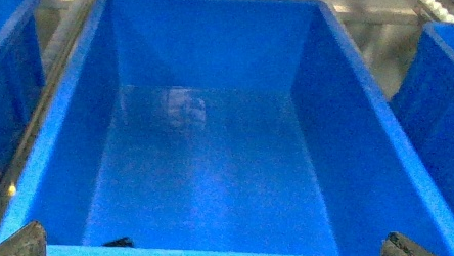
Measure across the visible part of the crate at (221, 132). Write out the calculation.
True span ≈ 35.6 cm
Edge pixels: (28, 161), (429, 179)
Span in pixels = √((429 − 28)² + (179 − 161)²) = 401 px
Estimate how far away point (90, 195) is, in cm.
53.9
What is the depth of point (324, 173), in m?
0.563
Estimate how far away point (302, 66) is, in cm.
70.1
